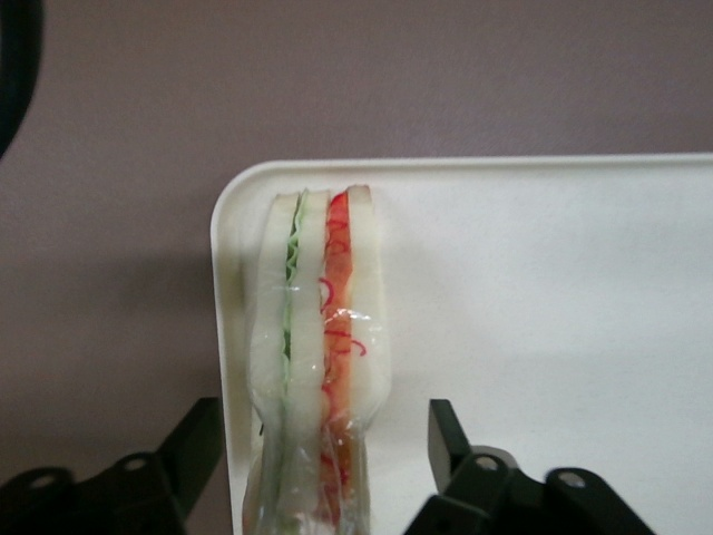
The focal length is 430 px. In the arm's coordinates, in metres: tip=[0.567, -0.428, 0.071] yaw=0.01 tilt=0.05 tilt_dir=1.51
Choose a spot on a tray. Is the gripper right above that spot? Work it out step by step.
Tray: at (548, 281)
Spot straight below the gripper: (327, 411)
Error right in the image: about 0.109 m
Error up in the image: about 0.041 m
Image right, in the arm's axes = (cos(yaw), sin(yaw)) = (cos(0.01), sin(0.01)) = (1.000, 0.010)
Image up, in the arm's axes = (-sin(yaw), cos(yaw)) = (-0.010, 1.000)
Move = error right * image right + error up * image up = 0.109 * (1.000, 0.010) + 0.041 * (-0.010, 1.000) = (0.109, 0.042) m
Goal = tip + move = (0.567, -0.428) + (0.109, 0.042) = (0.676, -0.386) m
Distance to move = sqrt(0.109^2 + 0.042^2) = 0.117 m
Lined up (within 0.02 m)? 0.117 >= 0.02, so no
